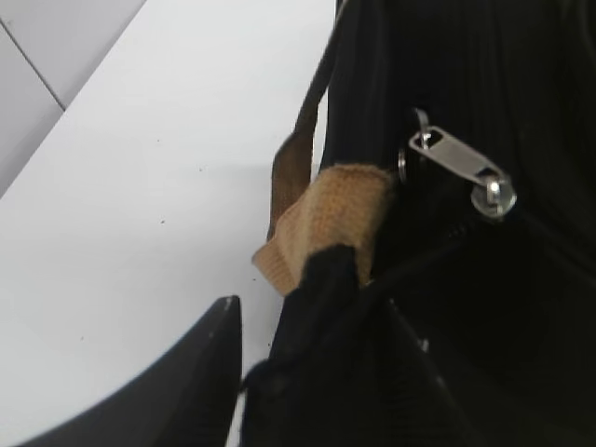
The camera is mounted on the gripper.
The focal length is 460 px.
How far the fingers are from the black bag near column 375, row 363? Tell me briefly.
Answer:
20 millimeters in a straight line.
